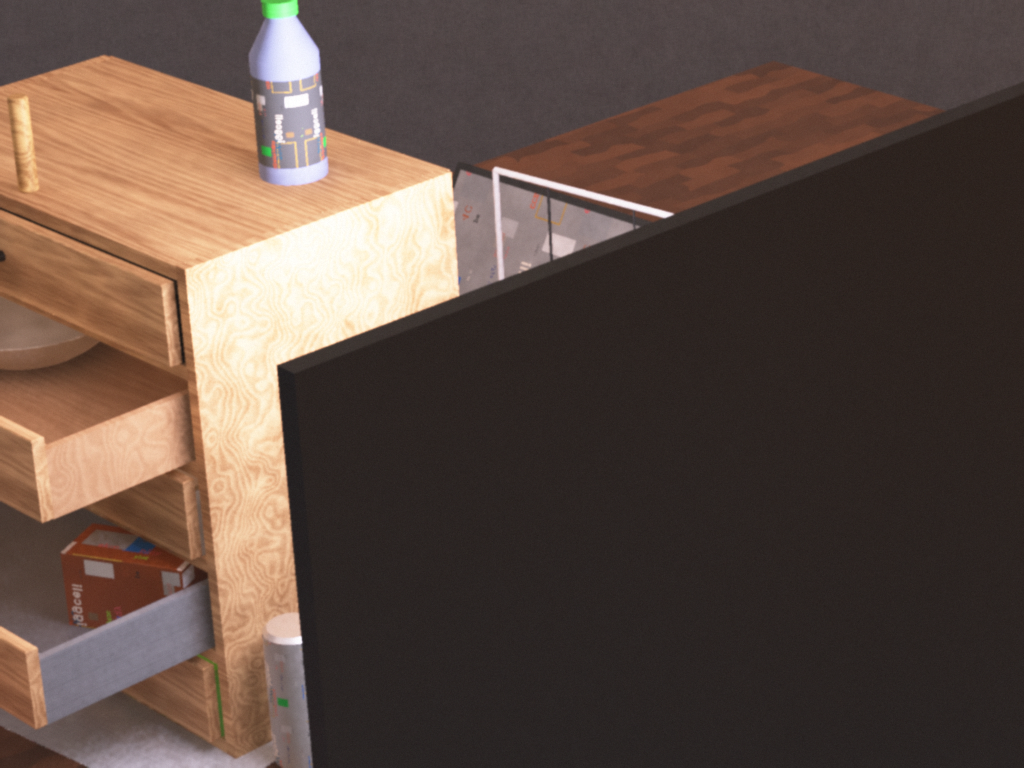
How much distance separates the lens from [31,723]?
2.432 m

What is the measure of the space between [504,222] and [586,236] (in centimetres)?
12.5

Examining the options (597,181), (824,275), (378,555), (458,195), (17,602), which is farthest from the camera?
(597,181)

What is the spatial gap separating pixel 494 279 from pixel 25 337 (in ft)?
2.519

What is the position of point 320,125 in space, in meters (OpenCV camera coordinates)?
(-0.166, -0.224, 2.542)

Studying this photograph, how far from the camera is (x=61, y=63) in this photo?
5.318 m

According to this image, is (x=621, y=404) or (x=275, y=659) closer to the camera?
(x=621, y=404)

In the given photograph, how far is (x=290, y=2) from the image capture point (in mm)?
2497

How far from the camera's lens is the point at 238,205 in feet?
8.225

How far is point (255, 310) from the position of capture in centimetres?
244.3

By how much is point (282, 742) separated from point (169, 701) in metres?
0.129

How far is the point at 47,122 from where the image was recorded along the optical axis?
8.952 ft

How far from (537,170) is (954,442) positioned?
1498 millimetres

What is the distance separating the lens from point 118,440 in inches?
94.80

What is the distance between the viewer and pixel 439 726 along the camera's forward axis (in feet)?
7.014

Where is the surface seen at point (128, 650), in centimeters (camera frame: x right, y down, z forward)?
(-32.4, 22.5, 247.9)

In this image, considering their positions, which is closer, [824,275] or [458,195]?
[824,275]
